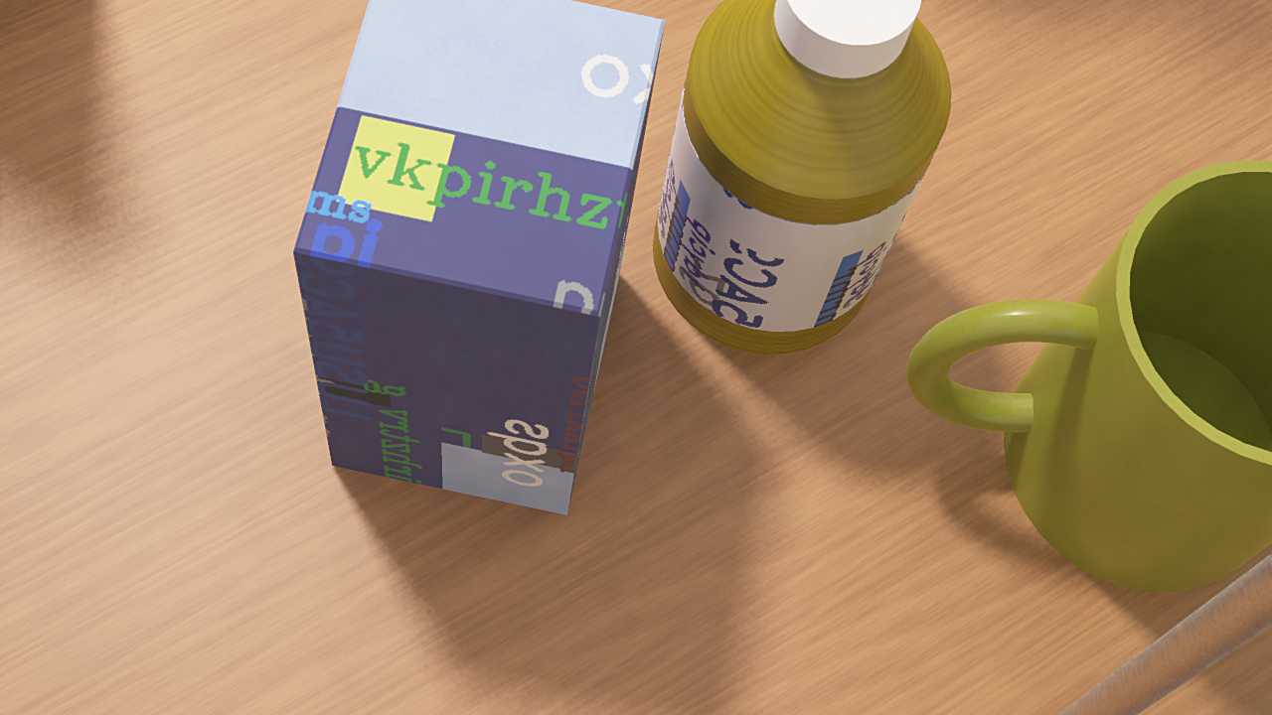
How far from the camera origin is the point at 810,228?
1.407 ft

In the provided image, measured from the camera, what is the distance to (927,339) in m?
0.43

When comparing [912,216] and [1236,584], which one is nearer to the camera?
[1236,584]

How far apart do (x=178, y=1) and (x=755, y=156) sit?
200 mm

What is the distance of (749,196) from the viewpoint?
1.390 feet

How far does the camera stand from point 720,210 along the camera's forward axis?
17.22 inches

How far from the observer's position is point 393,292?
1.210 ft

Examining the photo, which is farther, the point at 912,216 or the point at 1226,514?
the point at 912,216

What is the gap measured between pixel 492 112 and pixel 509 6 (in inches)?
1.04

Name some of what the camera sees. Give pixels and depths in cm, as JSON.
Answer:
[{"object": "bottle", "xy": [795, 165], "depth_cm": 41.2}, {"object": "box", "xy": [474, 238], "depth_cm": 36.4}]

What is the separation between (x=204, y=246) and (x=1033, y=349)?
227 mm

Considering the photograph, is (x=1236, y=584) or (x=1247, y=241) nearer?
(x=1236, y=584)

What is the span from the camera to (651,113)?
523 mm

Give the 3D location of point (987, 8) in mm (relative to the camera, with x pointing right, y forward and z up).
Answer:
(105, 548, 104)

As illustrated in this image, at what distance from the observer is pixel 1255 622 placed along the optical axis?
0.32m

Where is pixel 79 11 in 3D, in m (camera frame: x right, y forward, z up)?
(-0.158, 0.520, 0.098)

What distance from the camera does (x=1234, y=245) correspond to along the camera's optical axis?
45.5 cm

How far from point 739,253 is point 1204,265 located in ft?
0.40
